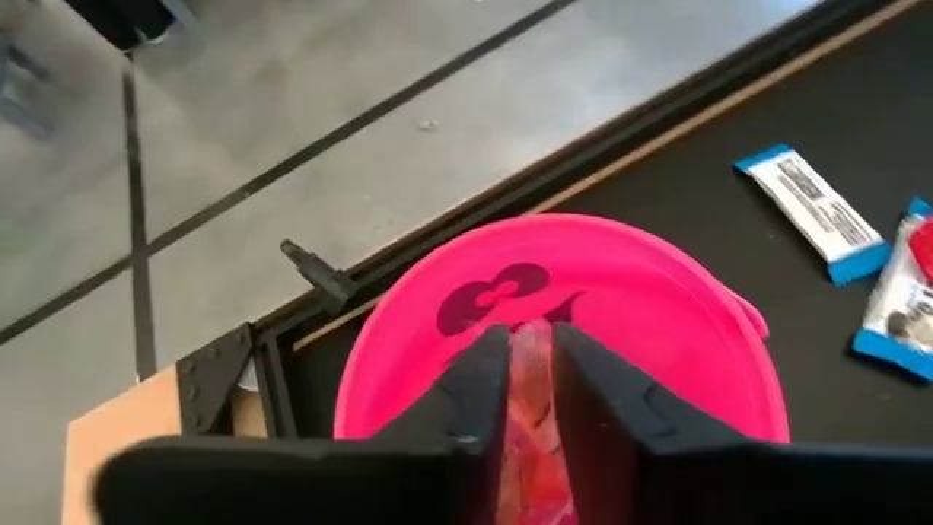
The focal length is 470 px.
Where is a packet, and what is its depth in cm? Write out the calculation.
Location: (847, 241)
Edges: (766, 151), (870, 273)
Apparent size = √((870 − 766)² + (273 − 151)²) = 160 px
True size ≈ 9.2 cm
Depth = focal length × true size / apparent size = 470 × 9.2 / 160 = 27.0 cm
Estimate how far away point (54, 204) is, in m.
2.064
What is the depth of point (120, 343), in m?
1.565
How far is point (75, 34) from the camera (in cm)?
277.7
